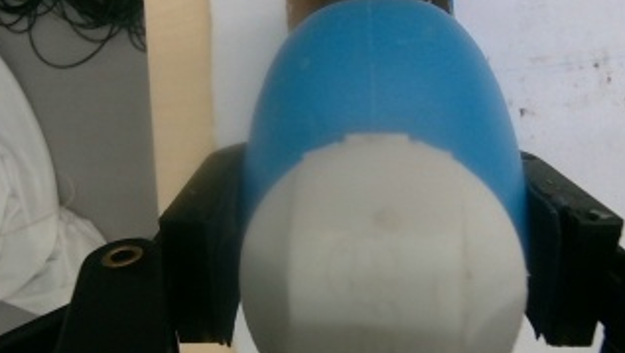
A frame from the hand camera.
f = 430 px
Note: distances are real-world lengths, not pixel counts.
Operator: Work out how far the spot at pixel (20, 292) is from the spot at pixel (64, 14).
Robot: approx 81.9 centimetres
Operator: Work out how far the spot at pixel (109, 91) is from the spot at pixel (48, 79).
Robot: approx 21.4 centimetres
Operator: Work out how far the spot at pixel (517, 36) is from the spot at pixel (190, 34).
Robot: approx 34.0 centimetres
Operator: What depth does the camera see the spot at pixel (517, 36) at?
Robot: Roughly 38.7 centimetres.
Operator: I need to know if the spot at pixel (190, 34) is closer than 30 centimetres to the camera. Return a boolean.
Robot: False
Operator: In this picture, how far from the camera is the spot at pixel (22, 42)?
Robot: Roughly 131.4 centimetres from the viewpoint.
